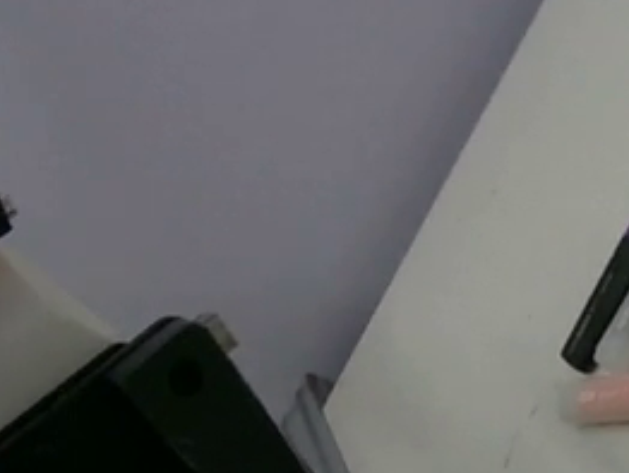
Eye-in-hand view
The estimated depth of point column 397, row 370 from the camera is 0.682 metres.
Measured from the camera, the farther of point column 490, row 238 and point column 217, row 291 is point column 217, row 291.
The image puts point column 97, row 190 at a depth of 0.735 metres.
Point column 404, row 159 is at a depth of 0.771 metres.
Along the camera's viewing axis, point column 114, row 260 is 0.756 metres out.
Measured from the camera, point column 246, row 358 is 0.805 metres away.
